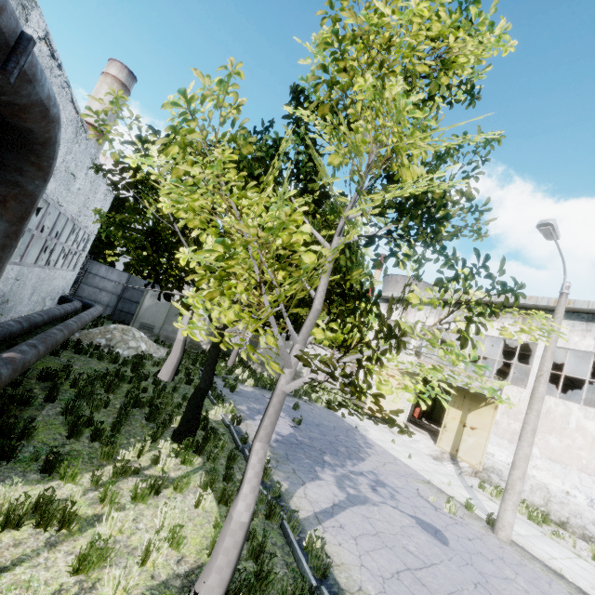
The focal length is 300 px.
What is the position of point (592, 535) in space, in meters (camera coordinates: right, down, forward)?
(12.09, 9.77, 12.19)

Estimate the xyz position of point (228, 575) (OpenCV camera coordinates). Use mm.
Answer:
(-902, 3625, 3873)

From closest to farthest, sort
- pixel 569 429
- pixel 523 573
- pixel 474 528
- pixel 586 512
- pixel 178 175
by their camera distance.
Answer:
pixel 178 175 → pixel 523 573 → pixel 474 528 → pixel 586 512 → pixel 569 429

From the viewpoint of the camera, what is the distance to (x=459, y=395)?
18.7 meters

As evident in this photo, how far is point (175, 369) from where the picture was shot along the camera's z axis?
1310cm

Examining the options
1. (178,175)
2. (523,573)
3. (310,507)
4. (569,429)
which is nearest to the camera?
(178,175)

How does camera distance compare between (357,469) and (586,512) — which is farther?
(586,512)

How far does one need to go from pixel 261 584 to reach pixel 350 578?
1.94 meters

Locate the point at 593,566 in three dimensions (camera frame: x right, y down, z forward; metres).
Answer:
(10.09, 9.17, 10.14)

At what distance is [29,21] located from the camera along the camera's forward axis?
18.8ft

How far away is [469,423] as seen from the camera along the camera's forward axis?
57.9 ft

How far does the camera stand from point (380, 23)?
12.1 feet

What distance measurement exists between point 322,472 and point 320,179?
28.6ft

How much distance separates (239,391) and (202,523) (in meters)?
9.99

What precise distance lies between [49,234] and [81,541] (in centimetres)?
1144

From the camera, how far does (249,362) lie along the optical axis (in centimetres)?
2388

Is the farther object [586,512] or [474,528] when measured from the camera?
[586,512]

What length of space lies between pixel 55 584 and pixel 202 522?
2.31 metres

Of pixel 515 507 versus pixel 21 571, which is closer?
pixel 21 571

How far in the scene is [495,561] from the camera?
7.98m

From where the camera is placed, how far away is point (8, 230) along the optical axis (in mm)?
3521

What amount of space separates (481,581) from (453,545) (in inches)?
46.5

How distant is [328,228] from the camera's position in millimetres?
6047
